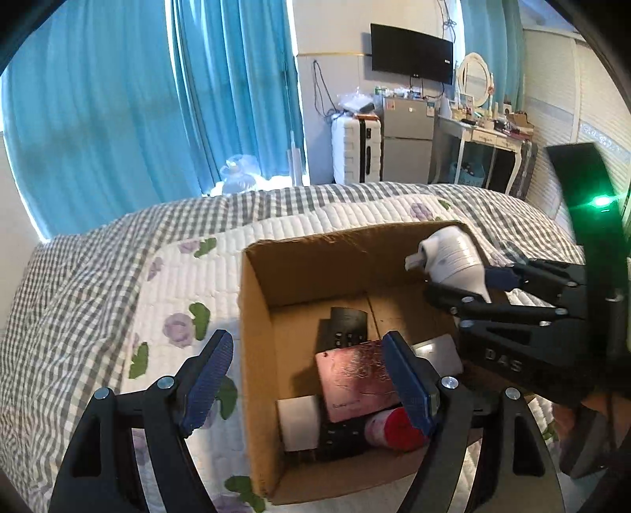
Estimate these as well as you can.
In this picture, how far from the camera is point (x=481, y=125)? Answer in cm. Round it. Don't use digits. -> One hundred twenty-eight centimetres.
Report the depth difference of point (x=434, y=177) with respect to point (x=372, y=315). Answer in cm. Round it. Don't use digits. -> One hundred fifty-eight centimetres.
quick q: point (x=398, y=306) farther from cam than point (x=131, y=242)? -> No.
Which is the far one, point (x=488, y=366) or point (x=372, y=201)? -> Point (x=372, y=201).
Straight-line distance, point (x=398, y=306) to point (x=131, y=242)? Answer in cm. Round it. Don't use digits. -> Forty-five centimetres.
